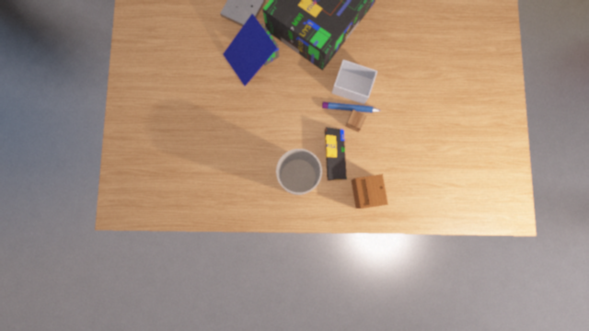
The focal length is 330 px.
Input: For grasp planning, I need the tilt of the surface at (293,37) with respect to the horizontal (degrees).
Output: around 89 degrees
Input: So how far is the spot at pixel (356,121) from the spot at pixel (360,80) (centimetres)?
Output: around 12.5 centimetres
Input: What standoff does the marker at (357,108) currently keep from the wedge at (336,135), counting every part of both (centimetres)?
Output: around 4.8 centimetres
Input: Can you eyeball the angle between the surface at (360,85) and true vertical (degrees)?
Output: around 90 degrees
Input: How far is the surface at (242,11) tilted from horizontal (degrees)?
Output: around 0 degrees
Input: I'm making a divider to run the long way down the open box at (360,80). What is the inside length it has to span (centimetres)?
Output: around 8.3 centimetres
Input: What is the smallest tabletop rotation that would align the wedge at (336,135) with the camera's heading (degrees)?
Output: around 3 degrees
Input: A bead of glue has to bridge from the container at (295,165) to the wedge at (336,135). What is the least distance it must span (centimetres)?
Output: around 2.5 centimetres
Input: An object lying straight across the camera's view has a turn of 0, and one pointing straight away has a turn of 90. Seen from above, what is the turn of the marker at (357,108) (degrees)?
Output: around 6 degrees
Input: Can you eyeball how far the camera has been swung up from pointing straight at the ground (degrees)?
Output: around 7 degrees
